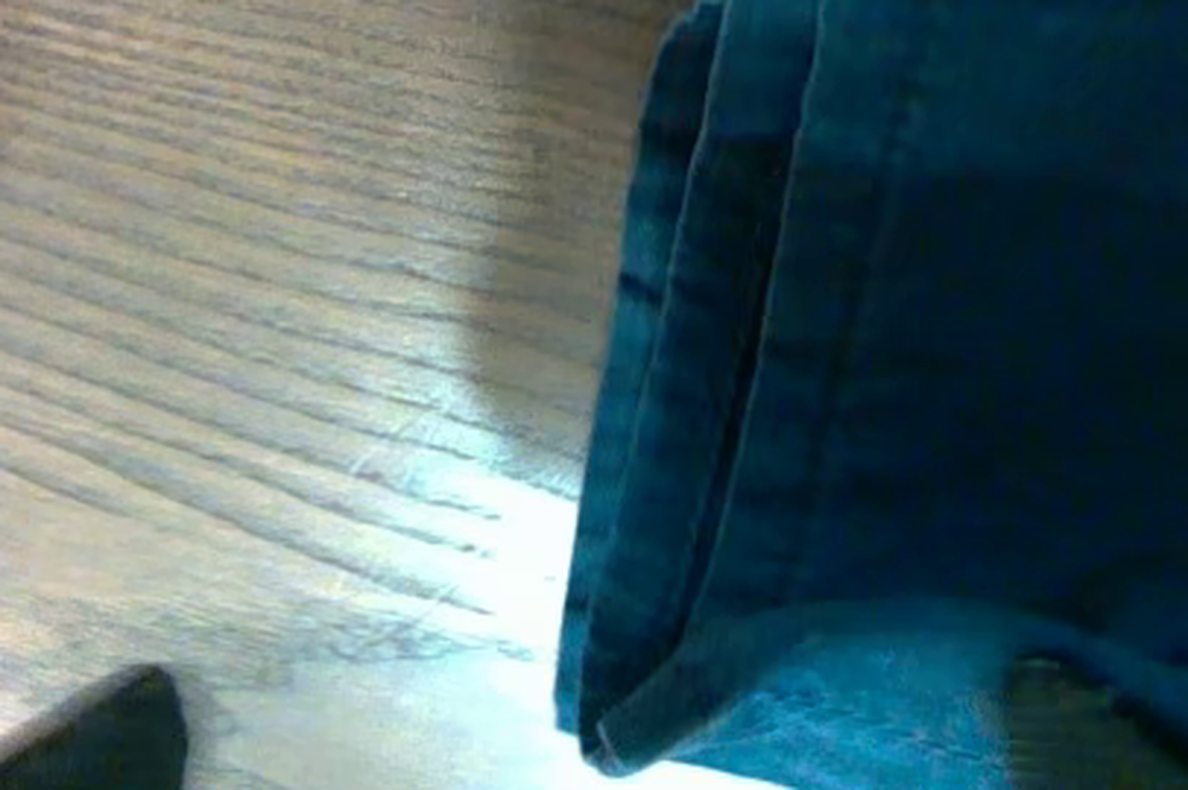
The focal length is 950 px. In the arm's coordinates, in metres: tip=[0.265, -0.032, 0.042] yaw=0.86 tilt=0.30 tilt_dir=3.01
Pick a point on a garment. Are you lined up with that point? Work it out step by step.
Garment: pixel (1063, 399)
Spot straight below the gripper: (651, 524)
Gap right in the picture ~ 0.058 m
Gap up in the picture ~ 0.023 m
Picture right, in the arm's axes = (cos(yaw), sin(yaw)) = (cos(0.86), sin(0.86)) = (0.652, 0.758)
Picture up, in the arm's axes = (-sin(yaw), cos(yaw)) = (-0.758, 0.652)
Move = gap right * picture right + gap up * picture up = 0.058 * (0.652, 0.758) + 0.023 * (-0.758, 0.652) = (0.020, 0.059) m
Goal = tip + move = (0.265, -0.032) + (0.020, 0.059) = (0.285, 0.027) m
Length of the move = sqrt(0.020**2 + 0.059**2) = 0.062 m
Lined up (within 0.02 m)? 0.062 >= 0.02, so no
